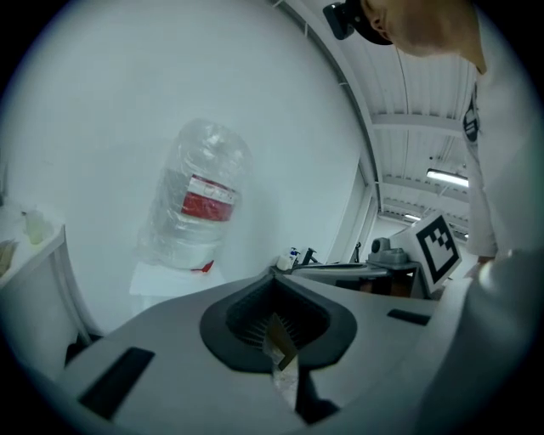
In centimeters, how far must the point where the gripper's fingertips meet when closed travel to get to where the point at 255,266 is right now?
77.9

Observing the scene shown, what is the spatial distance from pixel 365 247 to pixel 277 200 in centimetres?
520.3

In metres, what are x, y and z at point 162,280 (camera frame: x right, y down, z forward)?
(-0.335, 0.197, 0.295)

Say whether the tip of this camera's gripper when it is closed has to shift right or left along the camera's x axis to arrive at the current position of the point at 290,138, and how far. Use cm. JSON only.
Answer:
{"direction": "right", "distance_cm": 10.5}

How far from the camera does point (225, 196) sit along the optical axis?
0.352 meters

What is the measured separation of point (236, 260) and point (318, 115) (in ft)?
4.091

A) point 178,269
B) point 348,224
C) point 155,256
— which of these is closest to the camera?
point 155,256

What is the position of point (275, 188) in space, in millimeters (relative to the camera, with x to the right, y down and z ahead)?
(19, -174, 774)

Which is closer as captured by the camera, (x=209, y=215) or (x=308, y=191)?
(x=209, y=215)

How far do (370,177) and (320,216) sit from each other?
8.316ft

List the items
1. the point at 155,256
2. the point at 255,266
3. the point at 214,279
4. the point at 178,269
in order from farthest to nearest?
the point at 255,266, the point at 214,279, the point at 178,269, the point at 155,256

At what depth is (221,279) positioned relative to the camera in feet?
1.446

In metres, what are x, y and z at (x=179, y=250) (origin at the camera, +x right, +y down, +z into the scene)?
(-0.248, 0.090, 0.293)

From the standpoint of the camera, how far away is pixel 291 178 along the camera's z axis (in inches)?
32.95

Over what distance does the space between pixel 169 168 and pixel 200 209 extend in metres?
0.137

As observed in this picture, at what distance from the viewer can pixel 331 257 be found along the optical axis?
7.918ft

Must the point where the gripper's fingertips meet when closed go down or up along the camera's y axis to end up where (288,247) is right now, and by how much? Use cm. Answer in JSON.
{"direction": "down", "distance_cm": 19.9}

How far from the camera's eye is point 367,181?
2.841 metres

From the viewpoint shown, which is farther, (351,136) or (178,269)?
(351,136)

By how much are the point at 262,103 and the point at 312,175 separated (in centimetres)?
63.2

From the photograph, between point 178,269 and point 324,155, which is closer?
point 178,269

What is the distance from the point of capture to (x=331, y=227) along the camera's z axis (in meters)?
1.473

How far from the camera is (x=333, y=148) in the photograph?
1112 mm

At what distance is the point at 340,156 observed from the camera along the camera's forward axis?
123.7 cm

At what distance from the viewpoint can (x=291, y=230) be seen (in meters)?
0.978

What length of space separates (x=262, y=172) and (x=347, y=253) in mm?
3224

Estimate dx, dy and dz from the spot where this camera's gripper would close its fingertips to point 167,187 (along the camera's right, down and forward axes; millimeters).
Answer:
(-273, -127, 158)
